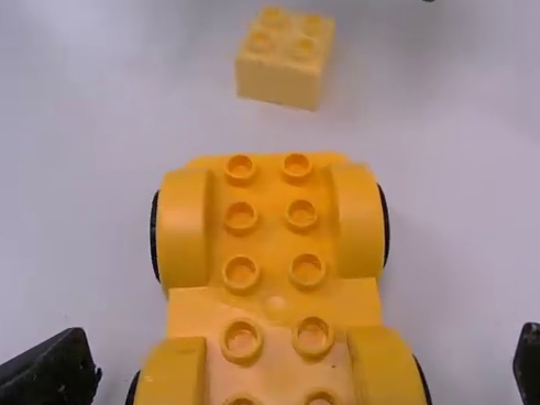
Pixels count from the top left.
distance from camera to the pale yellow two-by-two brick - 15.9 cm
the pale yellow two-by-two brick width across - 3.3 cm
